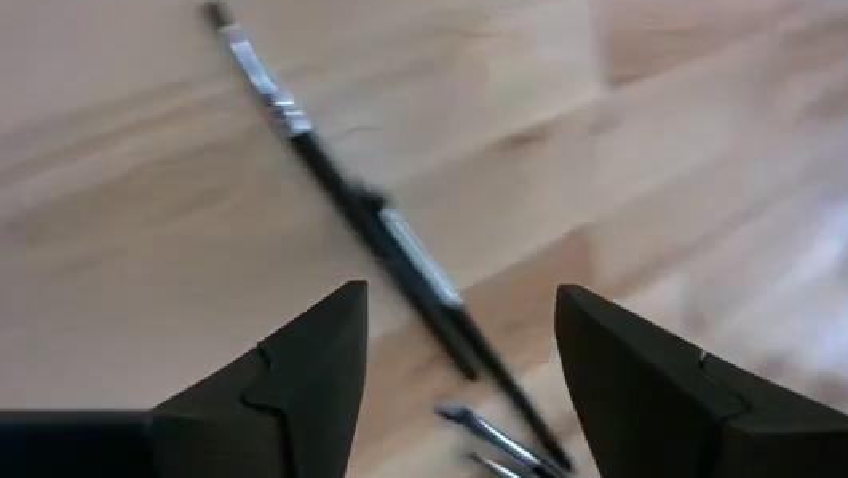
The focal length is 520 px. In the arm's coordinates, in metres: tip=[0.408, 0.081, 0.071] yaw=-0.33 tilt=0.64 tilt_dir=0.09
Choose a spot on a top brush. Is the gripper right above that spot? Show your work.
Top brush: at (353, 203)
Going straight down, the gripper lands at: (346, 270)
Gap right in the image ≈ 0.002 m
Gap up in the image ≈ 0.020 m
Image right, in the arm's axes = (cos(yaw), sin(yaw)) = (cos(-0.33), sin(-0.33)) = (0.946, -0.324)
Image up, in the arm's axes = (-sin(yaw), cos(yaw)) = (0.324, 0.946)
Move = gap right * image right + gap up * image up = 0.002 * (0.946, -0.324) + 0.020 * (0.324, 0.946) = (0.008, 0.018) m
Target = tip + move = (0.408, 0.081) + (0.008, 0.018) = (0.416, 0.099) m
Length of the move = sqrt(0.008^2 + 0.018^2) = 0.01970 m
Lined up (within 0.02 m)? 0.01970 < 0.02, so yes
